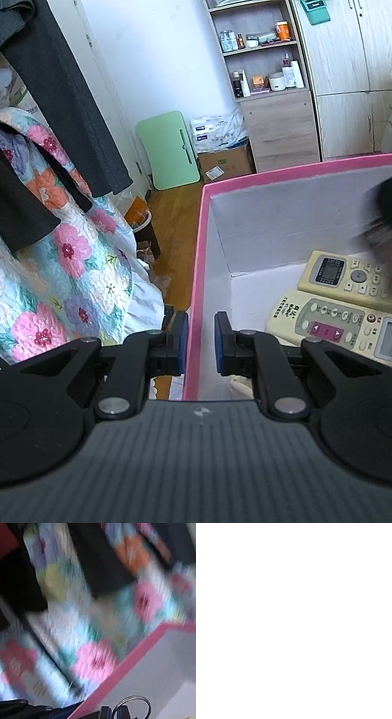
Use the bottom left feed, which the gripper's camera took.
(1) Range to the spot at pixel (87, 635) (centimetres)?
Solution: 82.3 cm
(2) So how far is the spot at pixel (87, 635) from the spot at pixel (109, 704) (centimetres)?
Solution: 54.3 cm
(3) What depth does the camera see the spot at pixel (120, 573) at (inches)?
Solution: 35.3 in
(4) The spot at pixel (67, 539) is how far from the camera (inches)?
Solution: 34.2 in
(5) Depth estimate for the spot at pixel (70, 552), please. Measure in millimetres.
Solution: 871 mm
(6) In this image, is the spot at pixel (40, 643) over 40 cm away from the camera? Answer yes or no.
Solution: Yes
